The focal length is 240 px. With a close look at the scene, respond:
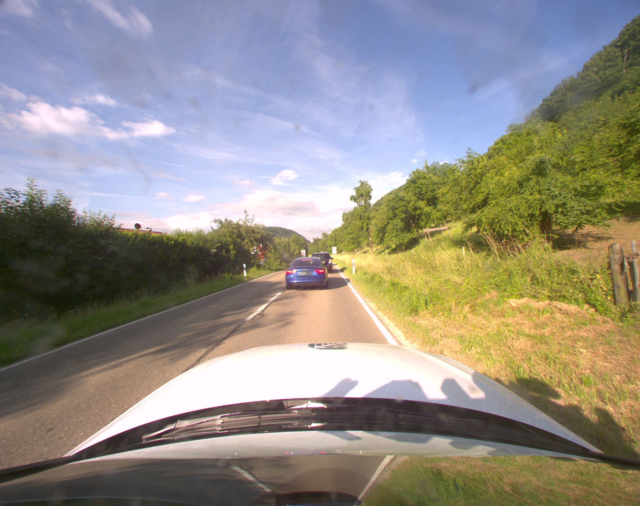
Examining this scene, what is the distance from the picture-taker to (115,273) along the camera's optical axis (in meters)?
11.0

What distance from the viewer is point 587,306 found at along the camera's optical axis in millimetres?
4367

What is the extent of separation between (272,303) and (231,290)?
4249mm

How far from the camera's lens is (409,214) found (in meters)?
27.0

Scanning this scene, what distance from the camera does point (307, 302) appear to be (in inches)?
301

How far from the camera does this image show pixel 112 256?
11.0 metres

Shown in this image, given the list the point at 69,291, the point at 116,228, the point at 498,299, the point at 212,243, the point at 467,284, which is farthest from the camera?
the point at 212,243

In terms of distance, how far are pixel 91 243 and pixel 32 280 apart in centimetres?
227

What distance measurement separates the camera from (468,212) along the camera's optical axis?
1229 cm

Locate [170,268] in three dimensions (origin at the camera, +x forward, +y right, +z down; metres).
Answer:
(15.13, -9.73, 1.07)

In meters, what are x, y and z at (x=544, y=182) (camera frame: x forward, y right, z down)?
(9.06, 8.31, -2.59)

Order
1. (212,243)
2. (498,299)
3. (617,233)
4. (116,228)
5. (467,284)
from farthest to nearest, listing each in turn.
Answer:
(212,243)
(617,233)
(116,228)
(467,284)
(498,299)

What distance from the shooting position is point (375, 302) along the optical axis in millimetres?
7225

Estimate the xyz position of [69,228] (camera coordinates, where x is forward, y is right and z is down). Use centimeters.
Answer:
(827, -880, -77)

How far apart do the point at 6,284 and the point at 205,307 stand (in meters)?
6.00

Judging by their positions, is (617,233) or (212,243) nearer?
(617,233)

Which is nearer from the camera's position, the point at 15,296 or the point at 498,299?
the point at 498,299

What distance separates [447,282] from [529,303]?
234cm

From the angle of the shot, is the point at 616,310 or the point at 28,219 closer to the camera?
the point at 616,310

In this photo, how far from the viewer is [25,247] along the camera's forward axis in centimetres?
733

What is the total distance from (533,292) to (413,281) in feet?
11.8

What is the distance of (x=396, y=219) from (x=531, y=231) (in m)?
13.4

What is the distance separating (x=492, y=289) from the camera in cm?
620
